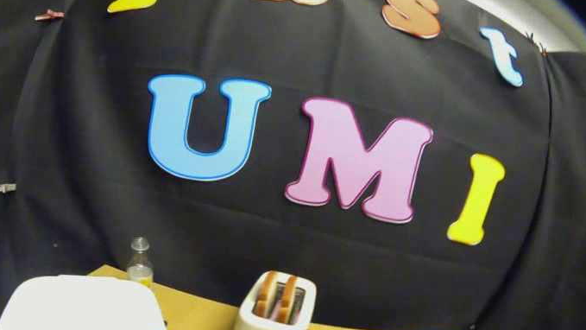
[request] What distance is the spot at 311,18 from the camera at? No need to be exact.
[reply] The spot at 311,18 sits about 69 cm away.
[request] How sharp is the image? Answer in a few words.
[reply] Slightly soft, but mostly clear
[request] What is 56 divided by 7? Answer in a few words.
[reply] Eight
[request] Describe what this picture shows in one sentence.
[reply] A white toaster with two slices of bread, a small clear bottle and a white object at the lower left sit in front of a black cloth backdrop decorated with large colourful letters.
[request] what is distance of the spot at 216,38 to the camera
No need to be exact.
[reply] Depth: 68 cm.
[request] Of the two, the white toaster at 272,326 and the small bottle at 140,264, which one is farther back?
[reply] The small bottle, it's more distant.
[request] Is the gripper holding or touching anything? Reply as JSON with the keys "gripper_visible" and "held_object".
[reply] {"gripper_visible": false, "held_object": null}
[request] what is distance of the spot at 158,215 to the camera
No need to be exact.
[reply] About 66 cm from the camera.
